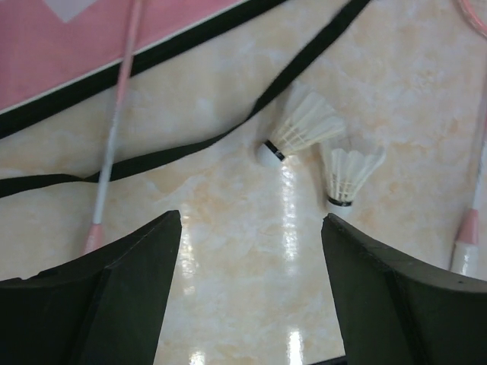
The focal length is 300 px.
Prompt: Looking at a see-through print of this image from behind, is the white shuttlecock at <310, 121> to the left or right of the pink racket at <466, 250>?
Response: Right.

Prompt: Trading the positions of the white shuttlecock at <310, 121> and the pink racket at <466, 250>, which of them, the pink racket at <466, 250> or the white shuttlecock at <310, 121>, moves to the left?
Response: The pink racket.

Prompt: If y grows downward from the top of the photo, does the white shuttlecock at <310, 121> have a smaller y than the pink racket at <466, 250>?
Response: Yes.

